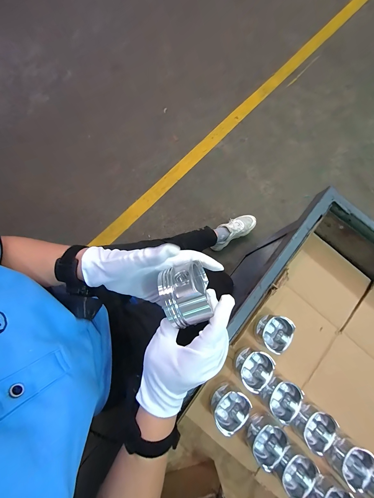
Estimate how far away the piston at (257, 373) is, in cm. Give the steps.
Endpoints: (252, 349), (252, 393)
Actual span ~ 9.4 cm
Span in pixels = 393 - 349 = 44 px
Focal length ~ 210 px
Depth = focal length * actual span / span in pixels = 210 * 9.4 / 44 = 44.9 cm
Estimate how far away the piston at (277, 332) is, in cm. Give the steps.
Endpoints: (258, 321), (291, 342)
Actual span ~ 8.8 cm
Span in pixels = sqrt((291 - 258)**2 + (342 - 321)**2) = 39 px
Depth = focal length * actual span / span in pixels = 210 * 8.8 / 39 = 47.4 cm
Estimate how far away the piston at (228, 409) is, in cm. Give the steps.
Endpoints: (245, 395), (217, 429)
Actual span ~ 8.8 cm
Span in pixels = sqrt((245 - 217)**2 + (429 - 395)**2) = 44 px
Depth = focal length * actual span / span in pixels = 210 * 8.8 / 44 = 42.0 cm
